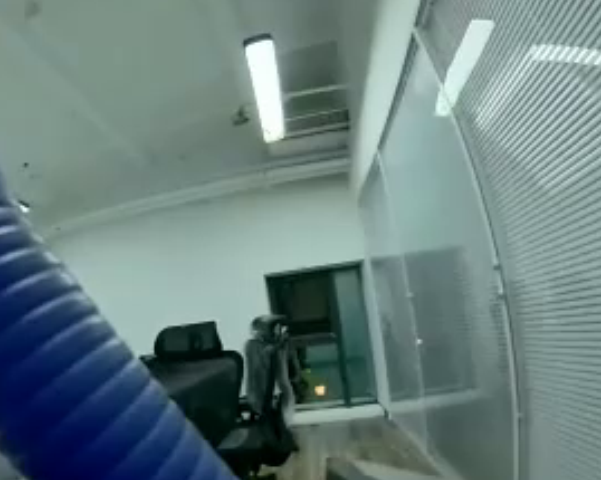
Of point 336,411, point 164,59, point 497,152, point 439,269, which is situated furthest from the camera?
point 336,411

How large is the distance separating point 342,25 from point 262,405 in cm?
310.7

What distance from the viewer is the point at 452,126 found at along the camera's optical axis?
5.125ft

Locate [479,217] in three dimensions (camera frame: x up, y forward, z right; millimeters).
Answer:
(112, 1460, 784)

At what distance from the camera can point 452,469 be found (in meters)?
1.812

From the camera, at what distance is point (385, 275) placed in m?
3.278

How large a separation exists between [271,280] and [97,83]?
2.929m

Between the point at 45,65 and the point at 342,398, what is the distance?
15.587 feet

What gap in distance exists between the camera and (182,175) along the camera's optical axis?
4.177 meters

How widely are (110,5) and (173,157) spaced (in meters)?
2.211

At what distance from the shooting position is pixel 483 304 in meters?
1.488

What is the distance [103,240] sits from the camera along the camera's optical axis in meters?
4.106

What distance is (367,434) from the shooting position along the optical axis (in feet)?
9.872

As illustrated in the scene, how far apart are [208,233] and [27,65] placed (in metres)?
2.701

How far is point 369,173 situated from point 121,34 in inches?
98.90

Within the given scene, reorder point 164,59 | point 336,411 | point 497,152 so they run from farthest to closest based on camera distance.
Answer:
1. point 336,411
2. point 164,59
3. point 497,152

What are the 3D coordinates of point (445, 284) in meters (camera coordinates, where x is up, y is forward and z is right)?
(-0.236, 1.907, 0.836)

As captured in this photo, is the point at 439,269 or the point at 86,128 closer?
the point at 439,269

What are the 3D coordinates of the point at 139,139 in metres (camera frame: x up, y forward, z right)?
(1.262, 3.707, -1.863)

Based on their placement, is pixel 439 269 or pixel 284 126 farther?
pixel 284 126

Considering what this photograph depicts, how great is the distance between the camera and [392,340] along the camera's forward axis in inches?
127.90

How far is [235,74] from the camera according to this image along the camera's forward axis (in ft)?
10.723

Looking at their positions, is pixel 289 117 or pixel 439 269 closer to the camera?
pixel 439 269
